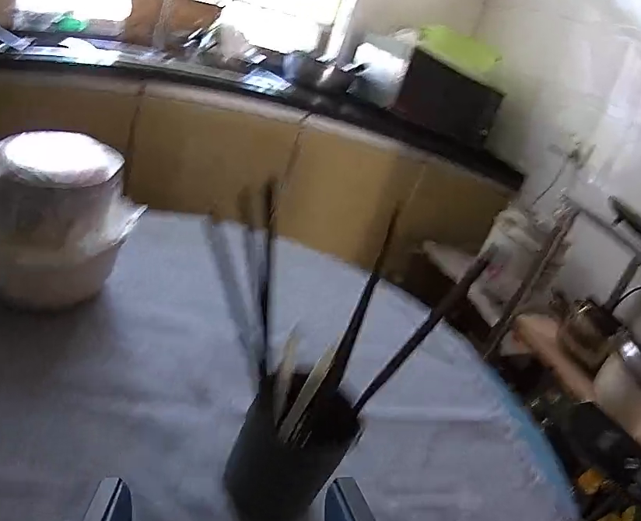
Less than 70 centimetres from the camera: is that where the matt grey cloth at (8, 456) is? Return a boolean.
True
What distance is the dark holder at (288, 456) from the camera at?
Around 29 centimetres
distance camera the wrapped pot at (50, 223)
Around 39 centimetres
